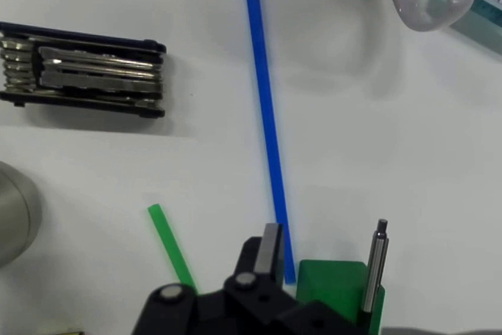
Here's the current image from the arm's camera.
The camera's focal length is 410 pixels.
### Please report the distance between the lens and the pen. Use a full sentence.
From where the picture was taken, the pen is about 251 millimetres away.

### Determine the physical width of the multi-tool. Use a full sentence.
To grasp the multi-tool, the gripper must open about 41 millimetres.

### I want the one farther from the camera, the multi-tool or the blue straw. Use a full sentence.
Ranking the multi-tool and the blue straw by depth, the farther comes out as the blue straw.

### From the multi-tool seen at (80, 73), how far is the pen seen at (376, 264)? Use a full sentence.
The segment joining the multi-tool and the pen has a length of 201 millimetres.

